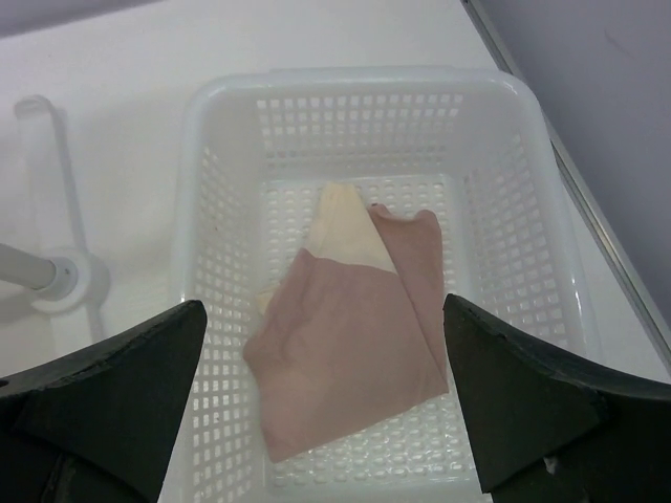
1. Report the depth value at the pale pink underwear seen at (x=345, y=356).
Roughly 13.1 inches
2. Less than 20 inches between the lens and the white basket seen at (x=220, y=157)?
Yes
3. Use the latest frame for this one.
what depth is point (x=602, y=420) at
Roughly 2.4 inches
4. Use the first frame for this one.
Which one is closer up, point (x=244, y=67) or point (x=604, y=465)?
Point (x=604, y=465)
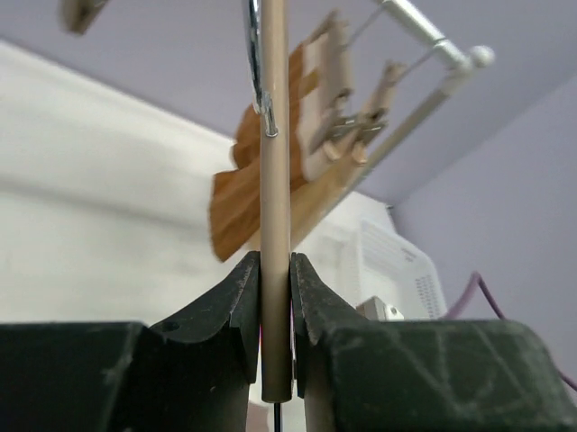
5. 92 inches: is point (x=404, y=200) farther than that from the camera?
No
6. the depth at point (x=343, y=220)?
Roughly 36.7 inches
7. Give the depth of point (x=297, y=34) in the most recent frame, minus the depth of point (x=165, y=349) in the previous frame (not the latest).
21.2 inches
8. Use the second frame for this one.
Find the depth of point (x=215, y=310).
Roughly 3.5 inches
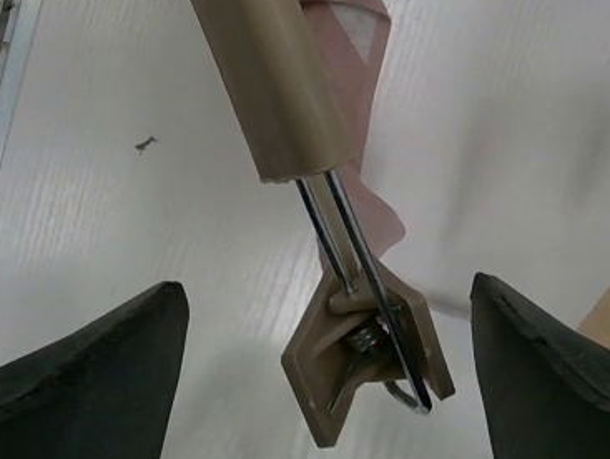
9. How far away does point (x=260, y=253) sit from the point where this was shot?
Roughly 14.9 inches
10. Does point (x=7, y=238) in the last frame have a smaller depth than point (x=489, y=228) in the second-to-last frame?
Yes
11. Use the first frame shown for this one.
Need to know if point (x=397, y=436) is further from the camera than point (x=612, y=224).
No
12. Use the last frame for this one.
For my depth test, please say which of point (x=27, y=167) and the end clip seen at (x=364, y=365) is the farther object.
Point (x=27, y=167)
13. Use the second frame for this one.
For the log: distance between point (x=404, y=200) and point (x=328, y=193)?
Roughly 32.9 inches
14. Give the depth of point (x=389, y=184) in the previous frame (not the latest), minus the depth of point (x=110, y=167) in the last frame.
27.7 inches
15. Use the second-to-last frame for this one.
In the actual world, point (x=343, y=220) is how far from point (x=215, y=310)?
Roughly 33.8 inches
